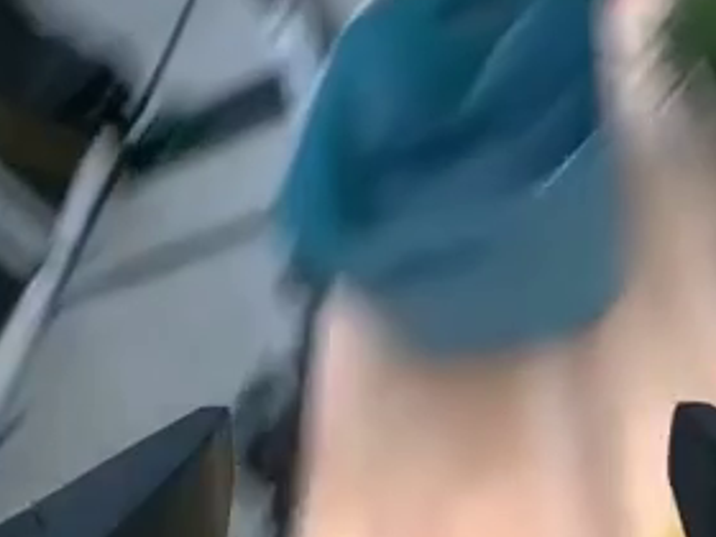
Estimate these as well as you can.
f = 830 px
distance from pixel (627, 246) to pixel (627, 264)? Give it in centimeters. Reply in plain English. As the crow flies, pixel (627, 246) to pixel (627, 264) is 1.7 centimeters.
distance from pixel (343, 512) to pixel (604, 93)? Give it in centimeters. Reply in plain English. As the crow flies, pixel (343, 512) to pixel (604, 93) is 28.1 centimeters.
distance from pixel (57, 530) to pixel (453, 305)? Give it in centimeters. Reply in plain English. As the crow flies, pixel (57, 530) to pixel (453, 305) is 39.3 centimeters.
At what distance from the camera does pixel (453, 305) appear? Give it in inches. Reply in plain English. Looking through the camera, pixel (453, 305) is about 17.9 inches away.
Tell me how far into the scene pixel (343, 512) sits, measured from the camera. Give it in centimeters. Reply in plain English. Pixel (343, 512) sits 46.4 centimeters from the camera.
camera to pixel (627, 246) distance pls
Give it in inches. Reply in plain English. In camera coordinates, pixel (627, 246) has a depth of 19.4 inches.
